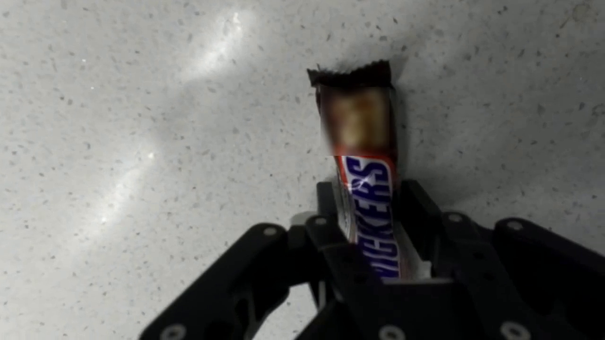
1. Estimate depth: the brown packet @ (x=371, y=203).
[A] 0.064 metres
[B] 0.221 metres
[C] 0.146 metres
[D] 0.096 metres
C
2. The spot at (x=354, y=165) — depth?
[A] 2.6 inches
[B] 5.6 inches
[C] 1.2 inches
B
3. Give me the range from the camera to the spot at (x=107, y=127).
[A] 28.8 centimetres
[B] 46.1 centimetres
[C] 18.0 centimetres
C
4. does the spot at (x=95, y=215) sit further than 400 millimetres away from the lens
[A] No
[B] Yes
A
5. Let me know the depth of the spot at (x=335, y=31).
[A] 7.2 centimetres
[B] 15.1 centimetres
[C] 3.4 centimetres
B
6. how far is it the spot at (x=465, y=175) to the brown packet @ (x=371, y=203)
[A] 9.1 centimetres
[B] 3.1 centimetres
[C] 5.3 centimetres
C
